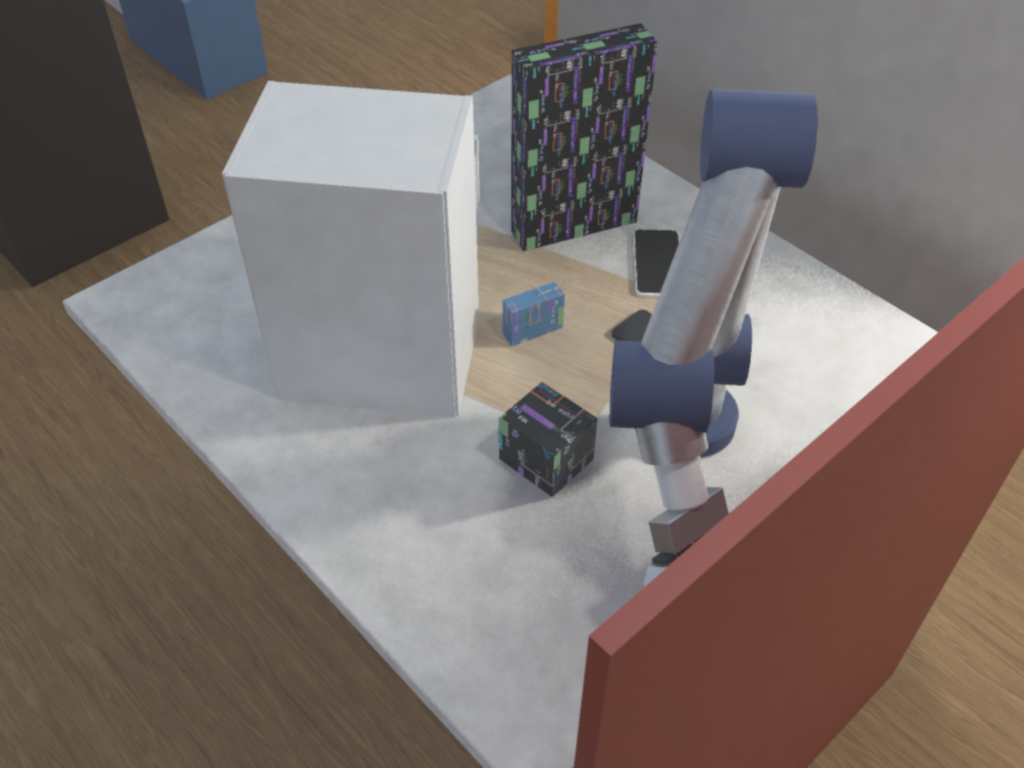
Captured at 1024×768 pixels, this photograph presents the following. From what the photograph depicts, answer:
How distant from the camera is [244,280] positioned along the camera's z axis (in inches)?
61.69

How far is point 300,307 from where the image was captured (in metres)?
1.276

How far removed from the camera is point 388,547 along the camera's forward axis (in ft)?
4.133

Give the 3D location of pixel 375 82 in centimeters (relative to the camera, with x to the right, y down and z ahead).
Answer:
(-42.9, -94.7, 335.4)

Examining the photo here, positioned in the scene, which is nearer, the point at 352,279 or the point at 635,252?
the point at 352,279

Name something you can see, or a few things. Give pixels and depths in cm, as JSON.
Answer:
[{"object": "box", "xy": [579, 133], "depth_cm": 148.7}]

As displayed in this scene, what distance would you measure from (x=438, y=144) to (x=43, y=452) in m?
1.585

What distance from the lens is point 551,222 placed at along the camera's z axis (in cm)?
158.8

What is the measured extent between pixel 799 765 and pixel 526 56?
1.232 m

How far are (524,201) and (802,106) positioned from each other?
62.2 centimetres

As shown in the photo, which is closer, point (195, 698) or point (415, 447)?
point (415, 447)

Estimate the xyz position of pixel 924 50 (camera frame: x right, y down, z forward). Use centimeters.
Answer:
(55.5, -44.9, 143.7)

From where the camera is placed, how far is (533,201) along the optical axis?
1545mm

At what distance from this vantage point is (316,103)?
123.1cm

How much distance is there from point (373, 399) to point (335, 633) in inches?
33.32

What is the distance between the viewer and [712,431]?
4.375ft

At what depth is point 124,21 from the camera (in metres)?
3.595

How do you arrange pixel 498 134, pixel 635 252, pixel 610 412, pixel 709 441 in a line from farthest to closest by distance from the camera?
1. pixel 498 134
2. pixel 635 252
3. pixel 709 441
4. pixel 610 412
